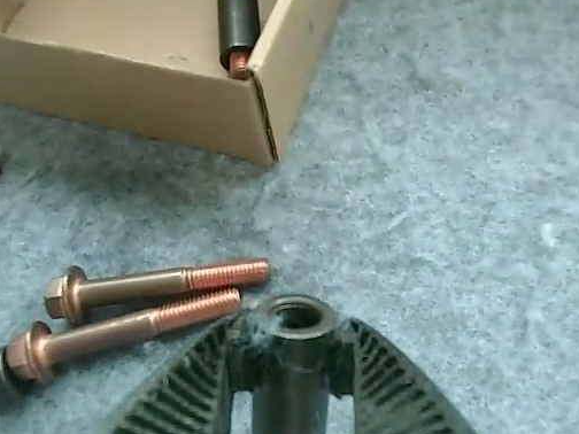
What's the camera depth reading for the surface at (242, 233)? Answer in inches. Use a full sentence. Answer: The z-distance from the camera to the surface at (242, 233) is 7.7 inches.
I'd like the distance from the camera to the surface at (532, 382). Answer in inches. Use a full sentence. Answer: In this image, the depth of the surface at (532, 382) is roughly 6.3 inches.
how far apart the surface at (53, 250) and the surface at (223, 16)
Answer in inches. Use a full sentence. Answer: As the crow flies, the surface at (53, 250) to the surface at (223, 16) is 4.5 inches.
Find the depth of the surface at (53, 250). Answer in inches. Use a full sentence. Answer: The distance from the camera to the surface at (53, 250) is 7.9 inches.
